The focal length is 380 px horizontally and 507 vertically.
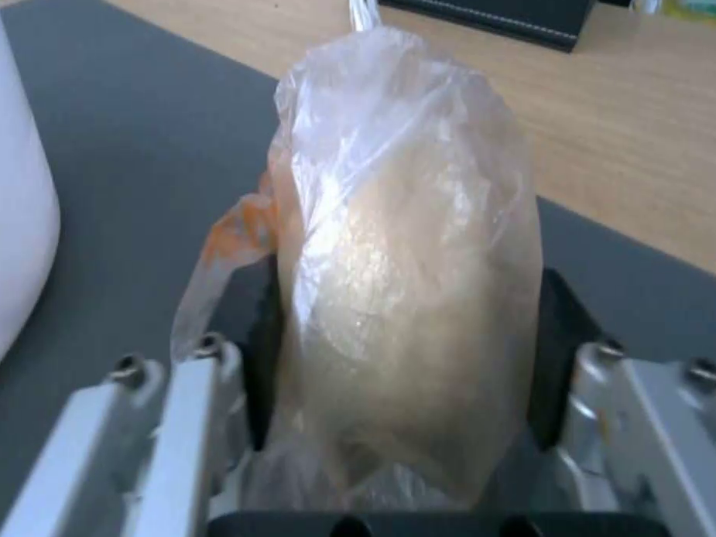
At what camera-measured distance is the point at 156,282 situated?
0.483 feet

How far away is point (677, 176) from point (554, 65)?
10.0 centimetres

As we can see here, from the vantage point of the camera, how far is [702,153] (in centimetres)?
19.3

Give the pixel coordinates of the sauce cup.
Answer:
[402,282]

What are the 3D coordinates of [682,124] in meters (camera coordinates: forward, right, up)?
(0.209, 0.182, 0.061)

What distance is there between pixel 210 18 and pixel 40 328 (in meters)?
0.236

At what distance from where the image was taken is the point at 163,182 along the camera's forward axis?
0.182m

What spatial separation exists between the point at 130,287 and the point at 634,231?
210 mm

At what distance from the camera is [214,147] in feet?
0.650

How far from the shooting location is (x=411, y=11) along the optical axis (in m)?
0.321

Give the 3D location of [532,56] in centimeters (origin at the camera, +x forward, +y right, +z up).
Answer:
(25.9, 12.1, 11.0)

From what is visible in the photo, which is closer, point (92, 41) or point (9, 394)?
point (9, 394)

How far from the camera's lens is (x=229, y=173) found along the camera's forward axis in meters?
0.185

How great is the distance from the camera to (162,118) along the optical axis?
214 millimetres

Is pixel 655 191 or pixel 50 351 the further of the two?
pixel 655 191

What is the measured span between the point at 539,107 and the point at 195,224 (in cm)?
19.3

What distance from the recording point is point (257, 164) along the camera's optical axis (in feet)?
0.622

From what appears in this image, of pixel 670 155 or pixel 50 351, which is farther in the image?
pixel 670 155
